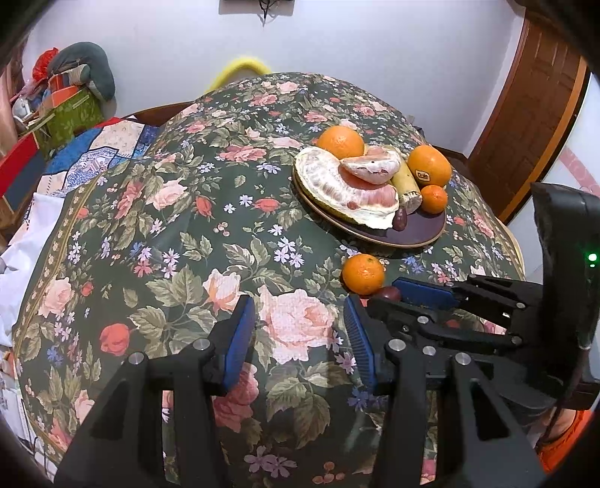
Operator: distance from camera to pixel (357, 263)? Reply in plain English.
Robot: Looking through the camera, pixel (357, 263) is about 17 cm away.
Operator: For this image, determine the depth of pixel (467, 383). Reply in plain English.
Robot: Relative to the camera, pixel (467, 383) sits at a depth of 5 cm.
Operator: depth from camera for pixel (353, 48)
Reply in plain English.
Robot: The camera is separated from pixel (353, 48) by 104 cm.
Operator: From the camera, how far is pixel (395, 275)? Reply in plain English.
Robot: Pixel (395, 275) has a depth from the camera of 20 cm.
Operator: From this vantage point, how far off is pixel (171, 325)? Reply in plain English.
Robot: Along the camera's viewing axis, pixel (171, 325) is 12 cm out.
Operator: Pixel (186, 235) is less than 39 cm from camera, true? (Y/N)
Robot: Y
